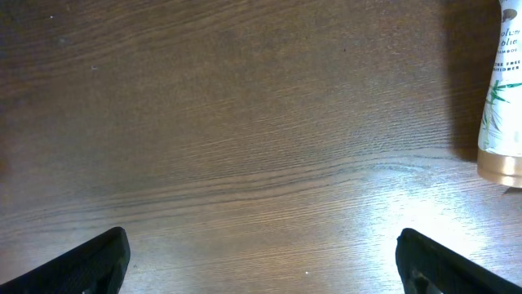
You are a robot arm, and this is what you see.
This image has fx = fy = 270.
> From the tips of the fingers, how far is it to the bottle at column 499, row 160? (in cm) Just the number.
22.5
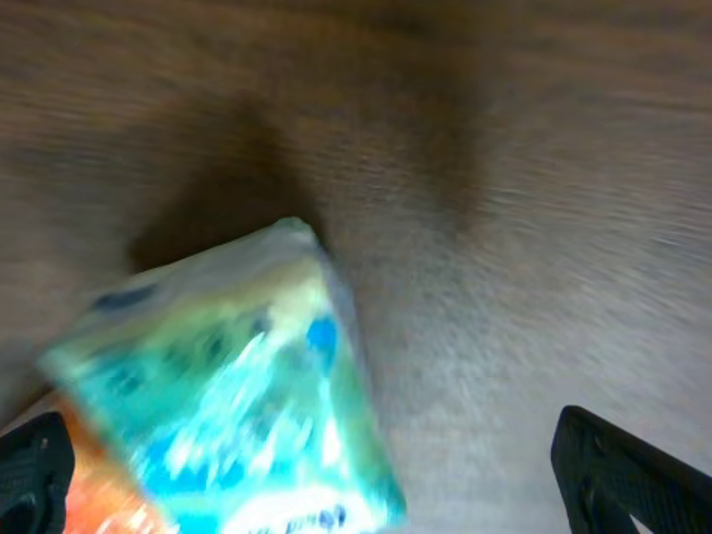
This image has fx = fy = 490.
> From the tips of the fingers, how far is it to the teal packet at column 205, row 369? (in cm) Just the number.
2.7
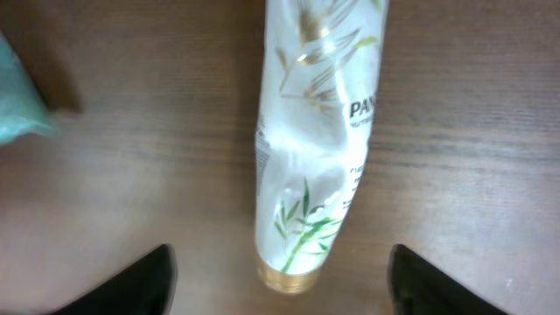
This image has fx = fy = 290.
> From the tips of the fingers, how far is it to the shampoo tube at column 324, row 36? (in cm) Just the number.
7.5
